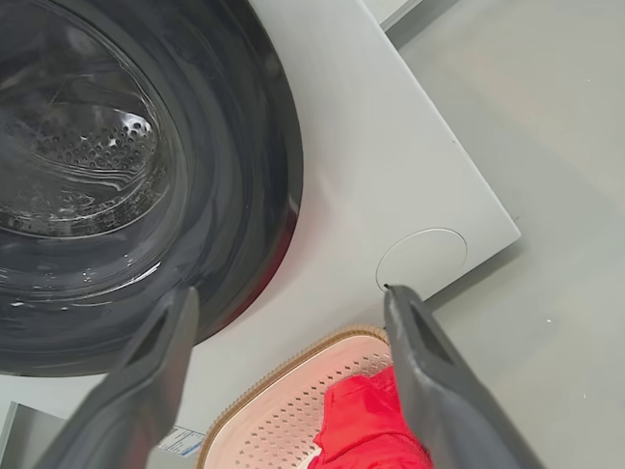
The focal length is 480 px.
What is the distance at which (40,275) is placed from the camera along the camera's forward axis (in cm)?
51.4

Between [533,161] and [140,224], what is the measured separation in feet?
1.69

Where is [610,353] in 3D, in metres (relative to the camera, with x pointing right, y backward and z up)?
(0.287, -0.446, -0.114)

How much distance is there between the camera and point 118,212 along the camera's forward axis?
0.51m

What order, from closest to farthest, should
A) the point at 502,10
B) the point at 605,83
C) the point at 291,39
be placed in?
the point at 291,39, the point at 605,83, the point at 502,10

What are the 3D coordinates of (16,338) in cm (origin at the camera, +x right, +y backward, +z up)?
(-32.3, -50.8, -11.3)

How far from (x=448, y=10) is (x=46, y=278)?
3.247 feet

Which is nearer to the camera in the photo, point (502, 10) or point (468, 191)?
point (468, 191)

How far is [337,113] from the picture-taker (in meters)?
0.45

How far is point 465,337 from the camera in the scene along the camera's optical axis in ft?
1.87

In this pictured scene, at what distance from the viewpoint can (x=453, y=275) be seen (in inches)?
22.81

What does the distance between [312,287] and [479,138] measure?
15.96 inches

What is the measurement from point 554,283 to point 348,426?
11.04 inches

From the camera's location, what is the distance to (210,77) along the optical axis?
1.295 feet

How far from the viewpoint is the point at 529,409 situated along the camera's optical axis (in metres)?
0.47

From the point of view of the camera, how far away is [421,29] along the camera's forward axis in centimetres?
112.4

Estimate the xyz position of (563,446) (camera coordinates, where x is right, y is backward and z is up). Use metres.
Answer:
(0.237, -0.427, -0.198)

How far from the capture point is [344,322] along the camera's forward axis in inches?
23.07

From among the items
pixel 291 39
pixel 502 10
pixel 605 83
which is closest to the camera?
pixel 291 39

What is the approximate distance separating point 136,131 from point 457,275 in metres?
0.39

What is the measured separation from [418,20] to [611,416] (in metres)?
0.94

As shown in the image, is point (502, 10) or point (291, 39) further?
point (502, 10)

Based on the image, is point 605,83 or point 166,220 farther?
point 605,83
